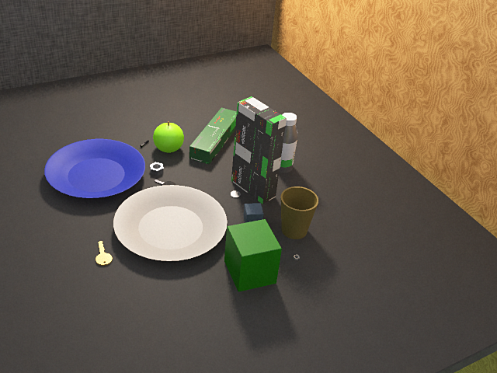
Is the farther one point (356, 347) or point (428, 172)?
point (428, 172)

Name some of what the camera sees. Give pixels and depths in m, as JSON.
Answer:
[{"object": "plate", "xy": [170, 223], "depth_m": 1.131}]

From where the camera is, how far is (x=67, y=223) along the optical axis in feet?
3.66

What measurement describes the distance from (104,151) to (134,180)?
0.13 meters

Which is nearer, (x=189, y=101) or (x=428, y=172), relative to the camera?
(x=428, y=172)

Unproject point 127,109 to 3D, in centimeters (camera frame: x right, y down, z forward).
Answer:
(-28.6, -18.1, 143.3)

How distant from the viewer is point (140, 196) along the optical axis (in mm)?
1165

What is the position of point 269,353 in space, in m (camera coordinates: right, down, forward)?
(0.032, 0.256, 0.926)

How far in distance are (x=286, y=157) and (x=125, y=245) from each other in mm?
396

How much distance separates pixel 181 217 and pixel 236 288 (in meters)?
0.20

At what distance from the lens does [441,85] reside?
1.24m

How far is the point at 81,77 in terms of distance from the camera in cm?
153.6

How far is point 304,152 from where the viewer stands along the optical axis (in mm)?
1353

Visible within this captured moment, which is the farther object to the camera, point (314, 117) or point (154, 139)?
point (314, 117)

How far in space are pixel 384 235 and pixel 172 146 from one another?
47.4 centimetres

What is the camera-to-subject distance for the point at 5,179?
1200 millimetres

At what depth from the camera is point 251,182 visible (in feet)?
3.94

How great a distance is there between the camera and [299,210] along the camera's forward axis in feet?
3.52
